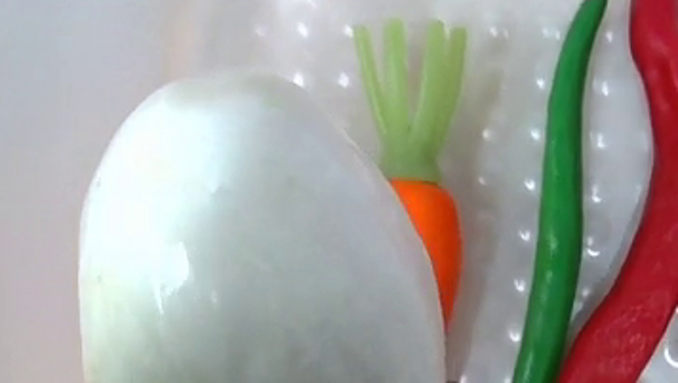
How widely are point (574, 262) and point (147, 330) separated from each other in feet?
0.670

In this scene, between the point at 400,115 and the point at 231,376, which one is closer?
the point at 231,376

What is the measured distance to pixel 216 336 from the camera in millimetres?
93

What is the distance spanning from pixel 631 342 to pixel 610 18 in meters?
0.110

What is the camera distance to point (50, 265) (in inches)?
9.94

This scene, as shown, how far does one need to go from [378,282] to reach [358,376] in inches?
0.46

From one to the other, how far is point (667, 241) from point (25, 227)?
0.646 feet

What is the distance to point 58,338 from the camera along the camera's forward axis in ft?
0.841

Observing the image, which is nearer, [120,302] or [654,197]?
[120,302]

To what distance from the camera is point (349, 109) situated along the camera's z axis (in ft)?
1.003

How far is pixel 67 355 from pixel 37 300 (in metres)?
0.025

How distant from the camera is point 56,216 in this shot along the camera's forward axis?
25.5 cm

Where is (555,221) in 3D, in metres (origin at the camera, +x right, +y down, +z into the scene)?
(0.072, 0.011, 0.274)

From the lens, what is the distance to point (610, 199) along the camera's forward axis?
28.0 cm

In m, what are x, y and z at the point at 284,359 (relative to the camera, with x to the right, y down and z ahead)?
(-0.006, 0.020, 0.094)

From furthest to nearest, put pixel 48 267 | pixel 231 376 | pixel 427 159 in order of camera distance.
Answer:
pixel 427 159 > pixel 48 267 > pixel 231 376

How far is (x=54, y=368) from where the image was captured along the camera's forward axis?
25.5 centimetres

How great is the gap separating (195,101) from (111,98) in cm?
19.1

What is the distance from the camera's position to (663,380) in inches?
10.35

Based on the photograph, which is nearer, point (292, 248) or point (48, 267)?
point (292, 248)

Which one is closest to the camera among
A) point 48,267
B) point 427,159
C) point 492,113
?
point 48,267

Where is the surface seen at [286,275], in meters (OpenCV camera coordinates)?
(-0.006, 0.010, 0.094)

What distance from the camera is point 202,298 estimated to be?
0.303ft
